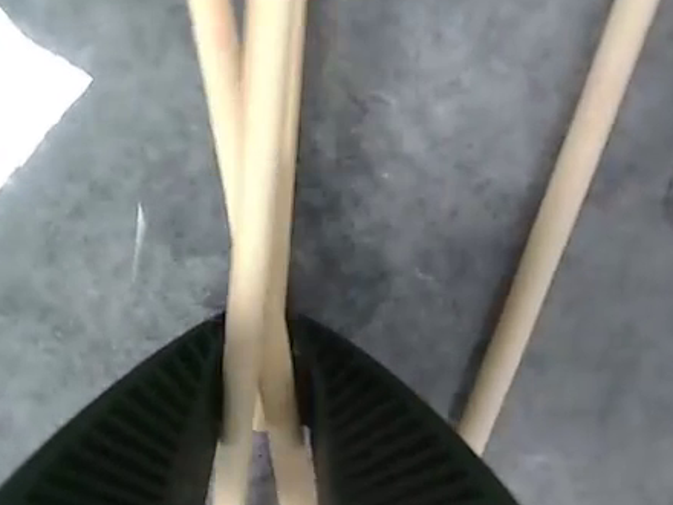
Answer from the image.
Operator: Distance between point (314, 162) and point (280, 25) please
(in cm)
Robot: 2.3 centimeters
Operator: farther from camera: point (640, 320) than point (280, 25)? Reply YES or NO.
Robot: YES
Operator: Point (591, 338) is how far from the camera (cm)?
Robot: 12.4 centimeters
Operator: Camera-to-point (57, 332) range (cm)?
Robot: 11.9 centimeters
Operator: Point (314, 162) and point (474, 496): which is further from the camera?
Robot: point (314, 162)
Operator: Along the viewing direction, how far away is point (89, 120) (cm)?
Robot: 10.4 centimeters
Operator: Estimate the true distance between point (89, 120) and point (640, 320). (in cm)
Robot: 9.8 centimeters
